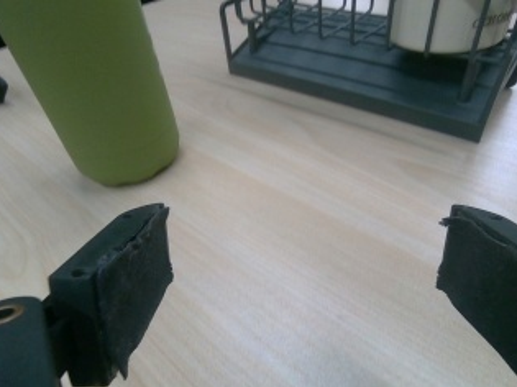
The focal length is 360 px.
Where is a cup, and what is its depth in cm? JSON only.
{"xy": [77, 41], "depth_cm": 16.7}
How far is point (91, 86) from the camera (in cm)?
18.1
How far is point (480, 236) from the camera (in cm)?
8.1
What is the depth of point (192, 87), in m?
0.326
